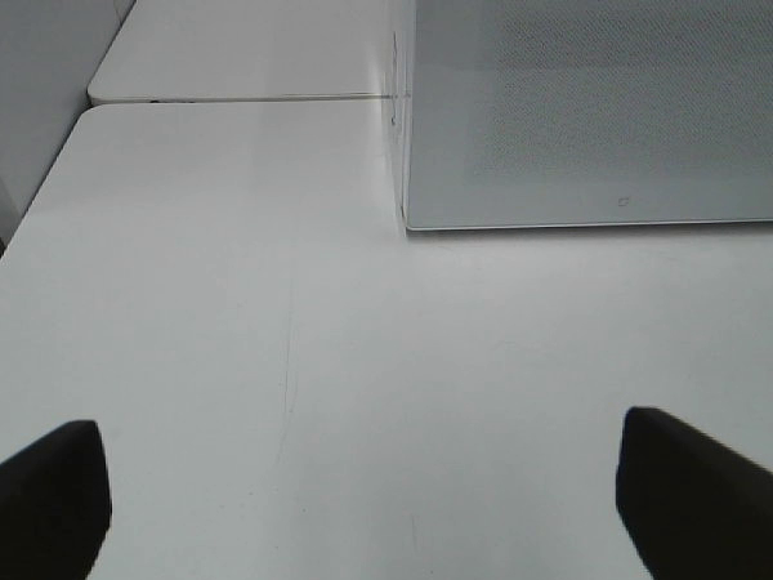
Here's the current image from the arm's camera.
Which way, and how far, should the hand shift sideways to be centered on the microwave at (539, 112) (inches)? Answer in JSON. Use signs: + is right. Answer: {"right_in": 5.2}
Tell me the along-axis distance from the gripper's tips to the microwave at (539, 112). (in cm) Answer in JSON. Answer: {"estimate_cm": 36.1}
